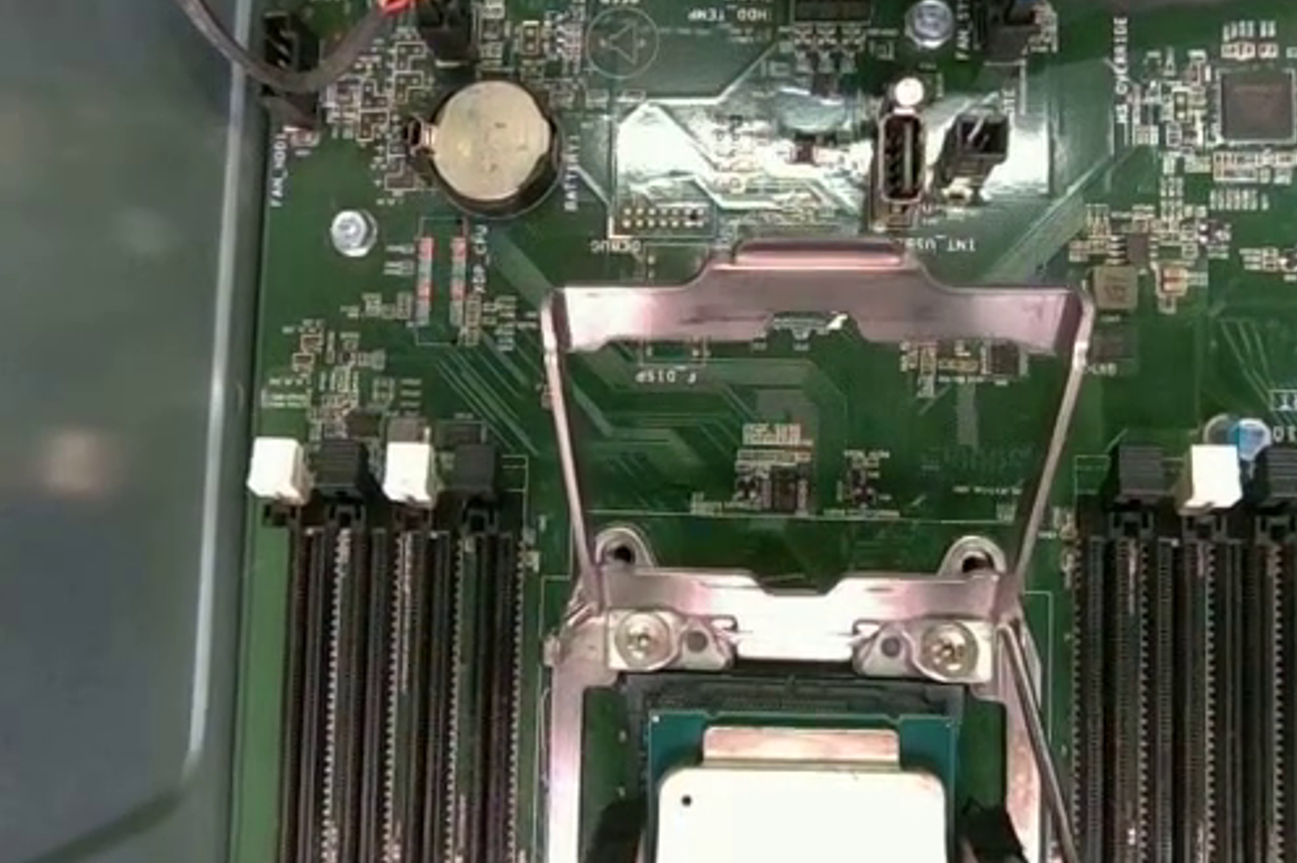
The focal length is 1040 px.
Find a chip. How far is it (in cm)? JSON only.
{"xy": [1256, 100], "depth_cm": 16.3}
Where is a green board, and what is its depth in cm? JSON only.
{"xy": [1198, 152], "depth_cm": 16.4}
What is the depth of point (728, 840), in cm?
14.9
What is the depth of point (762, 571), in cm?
16.7
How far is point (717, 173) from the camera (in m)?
0.169
